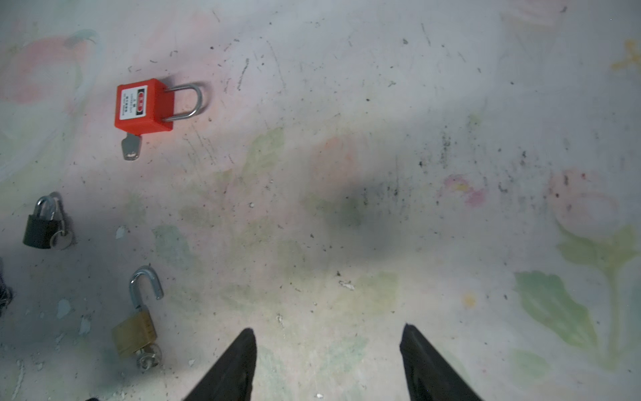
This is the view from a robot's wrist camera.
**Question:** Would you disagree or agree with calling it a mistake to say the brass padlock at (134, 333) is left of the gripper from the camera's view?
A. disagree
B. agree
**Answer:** A

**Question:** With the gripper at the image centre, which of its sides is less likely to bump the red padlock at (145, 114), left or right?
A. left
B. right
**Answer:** B

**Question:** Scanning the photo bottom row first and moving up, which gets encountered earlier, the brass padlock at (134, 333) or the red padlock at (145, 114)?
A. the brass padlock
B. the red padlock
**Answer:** A

